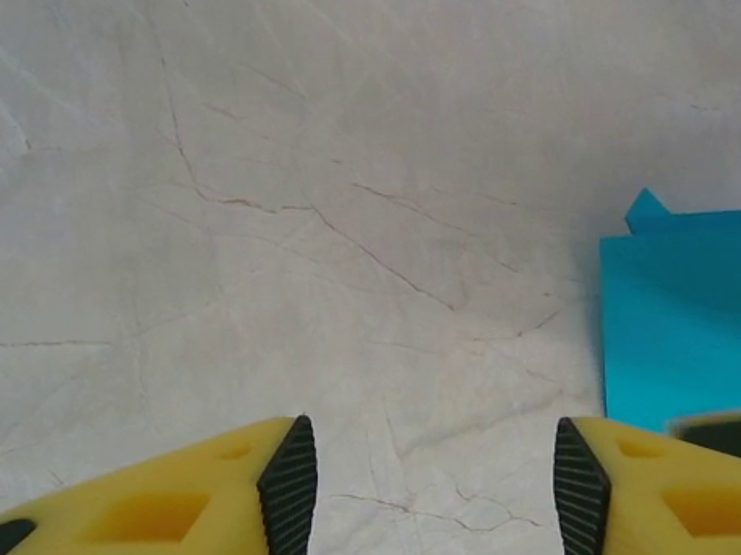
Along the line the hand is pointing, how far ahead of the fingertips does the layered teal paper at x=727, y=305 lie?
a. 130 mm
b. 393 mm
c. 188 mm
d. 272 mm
a
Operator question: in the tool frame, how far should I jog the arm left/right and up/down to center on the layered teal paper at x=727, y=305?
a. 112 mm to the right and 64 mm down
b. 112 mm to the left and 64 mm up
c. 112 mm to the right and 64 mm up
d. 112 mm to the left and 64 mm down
a
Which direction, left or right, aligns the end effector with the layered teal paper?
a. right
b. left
a
